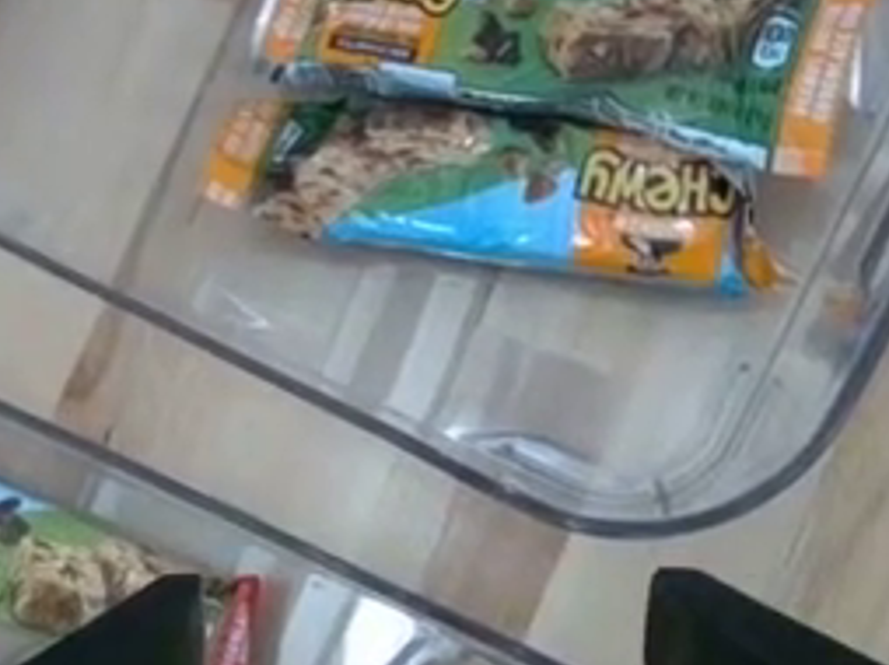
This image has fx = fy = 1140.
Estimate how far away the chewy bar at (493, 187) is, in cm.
25.8
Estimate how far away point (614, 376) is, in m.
0.258
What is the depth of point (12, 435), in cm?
29.4
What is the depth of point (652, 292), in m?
0.258
